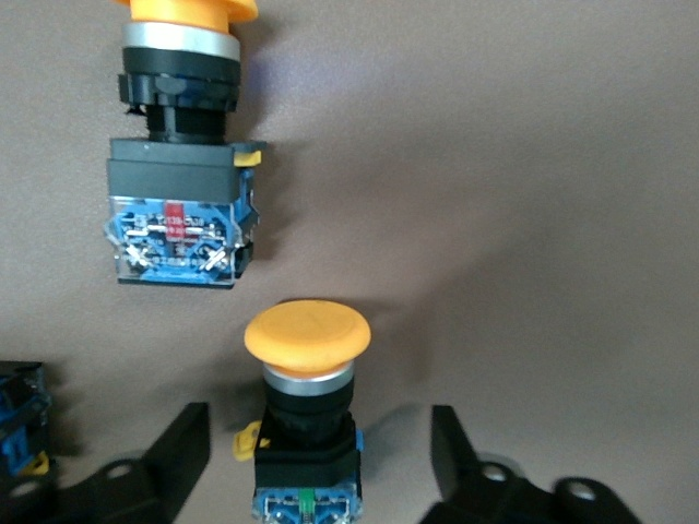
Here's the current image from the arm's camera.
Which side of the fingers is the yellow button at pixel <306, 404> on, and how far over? 0.3 centimetres to the left
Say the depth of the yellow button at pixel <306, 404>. approximately 12.5 centimetres
